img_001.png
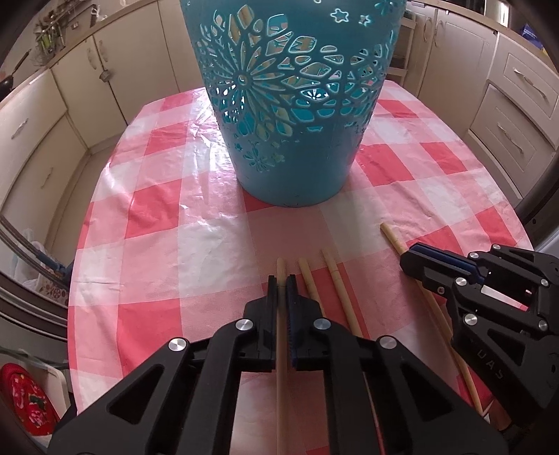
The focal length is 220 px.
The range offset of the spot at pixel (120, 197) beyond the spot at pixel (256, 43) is 11.1 centimetres.
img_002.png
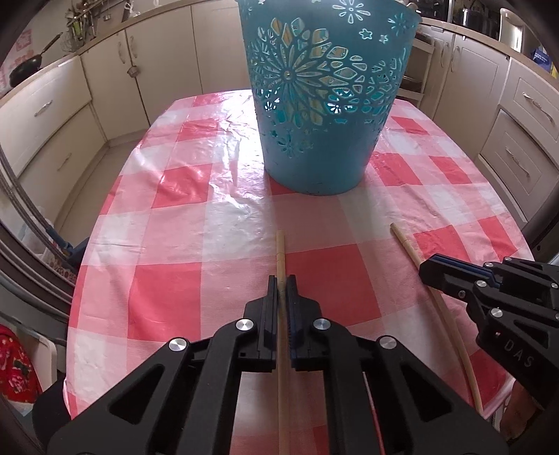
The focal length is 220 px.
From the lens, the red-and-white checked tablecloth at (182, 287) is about 12.8 centimetres away.
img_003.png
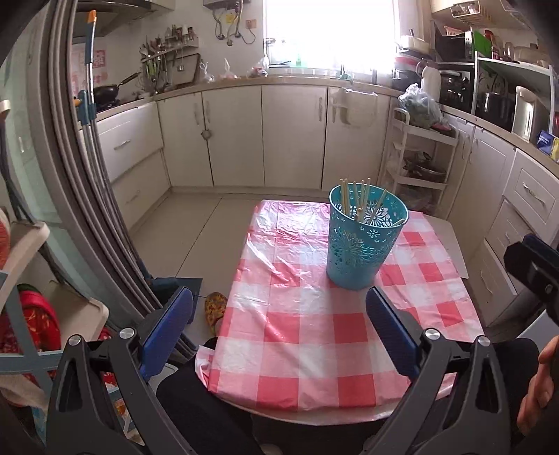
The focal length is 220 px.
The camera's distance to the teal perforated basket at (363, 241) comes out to 29.1 centimetres.
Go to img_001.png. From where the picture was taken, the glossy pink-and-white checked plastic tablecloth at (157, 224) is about 15.7 centimetres away.
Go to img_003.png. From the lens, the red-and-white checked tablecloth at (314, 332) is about 30.7 centimetres away.
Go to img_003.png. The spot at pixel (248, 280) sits 39.1 centimetres from the camera.
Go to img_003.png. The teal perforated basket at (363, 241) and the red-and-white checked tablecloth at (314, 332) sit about 16.0 centimetres from each other.
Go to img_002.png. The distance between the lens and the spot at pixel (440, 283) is 10.5 centimetres.
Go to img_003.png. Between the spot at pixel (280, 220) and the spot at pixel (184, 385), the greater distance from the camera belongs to the spot at pixel (280, 220).
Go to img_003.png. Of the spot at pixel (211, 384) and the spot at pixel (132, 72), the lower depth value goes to the spot at pixel (211, 384).
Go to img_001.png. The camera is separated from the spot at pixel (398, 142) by 20.9 centimetres.
